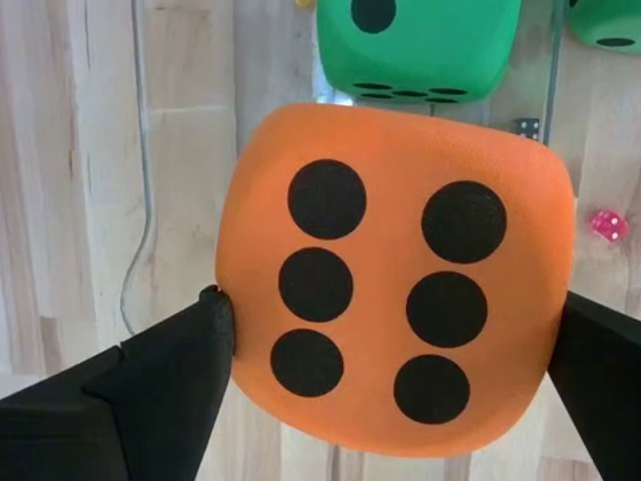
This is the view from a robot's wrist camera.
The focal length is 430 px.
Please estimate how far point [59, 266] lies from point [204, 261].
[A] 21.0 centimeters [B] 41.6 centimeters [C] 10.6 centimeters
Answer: [C] 10.6 centimeters
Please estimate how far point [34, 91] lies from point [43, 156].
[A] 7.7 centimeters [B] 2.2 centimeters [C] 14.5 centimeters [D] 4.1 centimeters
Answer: [D] 4.1 centimeters
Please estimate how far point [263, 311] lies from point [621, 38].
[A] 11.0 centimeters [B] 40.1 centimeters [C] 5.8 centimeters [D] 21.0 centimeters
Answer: [D] 21.0 centimeters
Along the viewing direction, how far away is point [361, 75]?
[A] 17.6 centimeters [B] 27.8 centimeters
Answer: [A] 17.6 centimeters
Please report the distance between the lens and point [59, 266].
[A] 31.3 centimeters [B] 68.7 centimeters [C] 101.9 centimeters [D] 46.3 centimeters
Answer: [A] 31.3 centimeters
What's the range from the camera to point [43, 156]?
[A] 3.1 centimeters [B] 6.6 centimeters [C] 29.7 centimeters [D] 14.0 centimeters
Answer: [C] 29.7 centimeters
